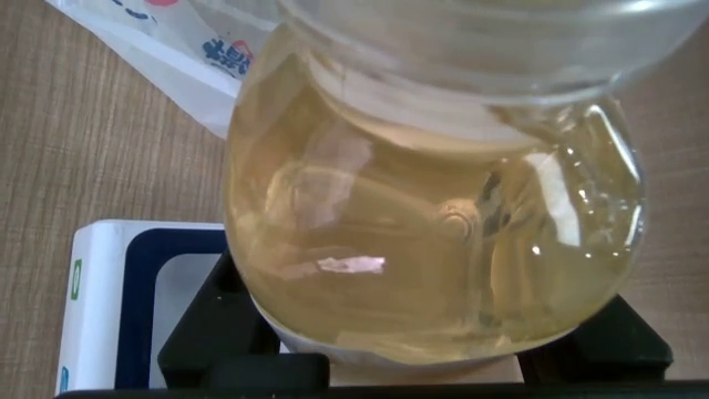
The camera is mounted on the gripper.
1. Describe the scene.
A rounded clear container of pale yellow liquid is held between black gripper fingers above a brown wood-grain surface. A white and dark blue object lies at the lower left, and a white plastic wrapper or bag with blue and red printing is at the top left.
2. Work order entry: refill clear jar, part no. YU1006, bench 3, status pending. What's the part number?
YU1006
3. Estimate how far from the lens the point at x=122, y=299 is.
133 mm
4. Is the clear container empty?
No, it has a pale yellow liquid in it.
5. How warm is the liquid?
I can't tell the liquid's temperature from a photo.
